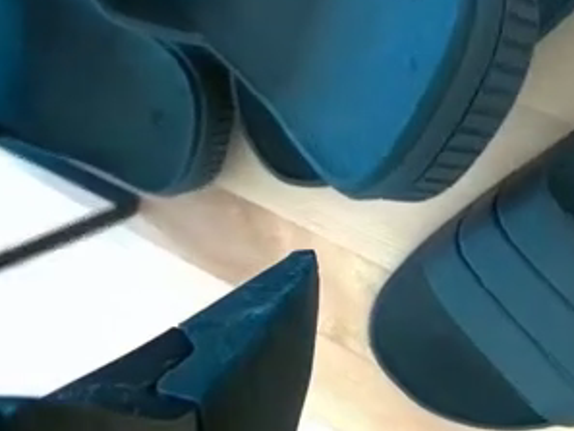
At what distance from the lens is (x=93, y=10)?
0.970 ft

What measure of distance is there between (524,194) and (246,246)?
0.502 ft

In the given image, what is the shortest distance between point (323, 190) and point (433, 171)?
150 millimetres

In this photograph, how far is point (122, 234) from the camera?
36.0 cm

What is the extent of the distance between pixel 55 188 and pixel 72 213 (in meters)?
0.02

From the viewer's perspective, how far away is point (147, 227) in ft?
1.15

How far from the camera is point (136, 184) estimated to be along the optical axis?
0.31m

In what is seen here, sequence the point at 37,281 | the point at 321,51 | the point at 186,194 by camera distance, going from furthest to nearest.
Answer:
1. the point at 37,281
2. the point at 186,194
3. the point at 321,51

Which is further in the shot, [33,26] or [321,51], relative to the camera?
[33,26]

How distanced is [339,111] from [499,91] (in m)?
0.04

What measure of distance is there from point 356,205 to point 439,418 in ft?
0.35

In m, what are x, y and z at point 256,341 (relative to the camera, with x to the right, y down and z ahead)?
(-0.003, 0.014, 0.075)

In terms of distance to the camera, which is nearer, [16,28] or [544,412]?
[544,412]

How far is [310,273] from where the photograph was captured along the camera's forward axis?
0.323ft

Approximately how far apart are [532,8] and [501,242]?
0.343 feet

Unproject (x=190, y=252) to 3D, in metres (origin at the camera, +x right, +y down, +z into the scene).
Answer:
(-0.048, 0.019, 0.340)

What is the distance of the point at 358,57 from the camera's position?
0.16 meters

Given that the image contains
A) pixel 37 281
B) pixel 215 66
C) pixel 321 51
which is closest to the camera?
pixel 321 51

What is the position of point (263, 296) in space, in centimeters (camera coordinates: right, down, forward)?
(-0.3, 1.1, 8.7)

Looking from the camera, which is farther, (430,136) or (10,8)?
(10,8)

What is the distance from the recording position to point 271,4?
0.20m

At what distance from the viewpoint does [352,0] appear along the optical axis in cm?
16.0

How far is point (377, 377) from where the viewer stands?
303mm
